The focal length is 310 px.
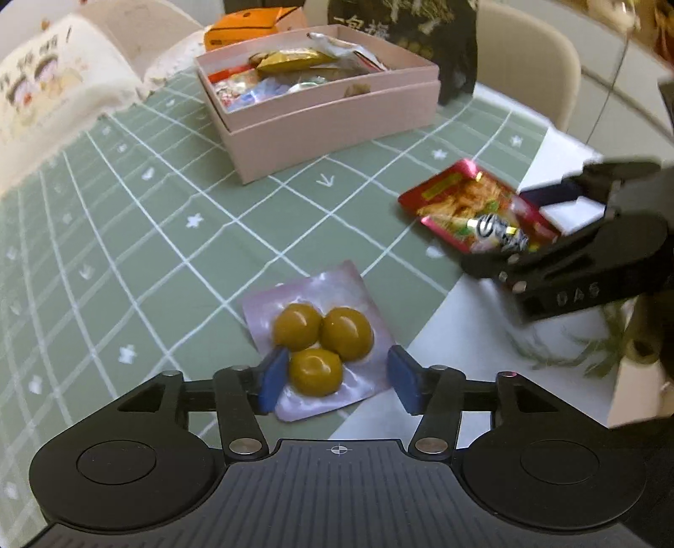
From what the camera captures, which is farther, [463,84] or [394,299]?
[463,84]

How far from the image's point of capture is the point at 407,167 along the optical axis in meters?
0.244

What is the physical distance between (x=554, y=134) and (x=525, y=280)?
0.878 feet

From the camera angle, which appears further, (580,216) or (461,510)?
(580,216)

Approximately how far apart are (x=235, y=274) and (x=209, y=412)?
0.088 metres

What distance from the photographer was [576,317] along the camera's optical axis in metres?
0.167

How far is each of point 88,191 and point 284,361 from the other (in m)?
0.302

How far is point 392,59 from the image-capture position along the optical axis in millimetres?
274

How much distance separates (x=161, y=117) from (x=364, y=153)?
273 millimetres

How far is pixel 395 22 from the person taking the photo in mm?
281

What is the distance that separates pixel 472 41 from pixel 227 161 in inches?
11.23

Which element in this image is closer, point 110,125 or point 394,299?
point 394,299

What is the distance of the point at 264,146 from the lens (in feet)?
0.713

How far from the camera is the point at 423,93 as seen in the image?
244 millimetres

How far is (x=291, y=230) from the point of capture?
211mm

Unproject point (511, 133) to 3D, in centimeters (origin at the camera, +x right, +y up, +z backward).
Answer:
(18.6, 15.6, -27.7)

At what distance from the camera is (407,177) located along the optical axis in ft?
0.779

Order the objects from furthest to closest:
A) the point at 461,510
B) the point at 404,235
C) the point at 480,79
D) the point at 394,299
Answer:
the point at 480,79, the point at 404,235, the point at 394,299, the point at 461,510

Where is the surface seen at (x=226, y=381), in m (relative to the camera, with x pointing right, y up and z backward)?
(-0.035, -0.032, -0.089)

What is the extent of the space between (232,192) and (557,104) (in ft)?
2.010

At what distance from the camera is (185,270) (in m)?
0.195

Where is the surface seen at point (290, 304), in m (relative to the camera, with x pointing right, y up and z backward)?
(-0.026, -0.014, -0.168)

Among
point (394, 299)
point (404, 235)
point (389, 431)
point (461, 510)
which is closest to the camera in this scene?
point (461, 510)
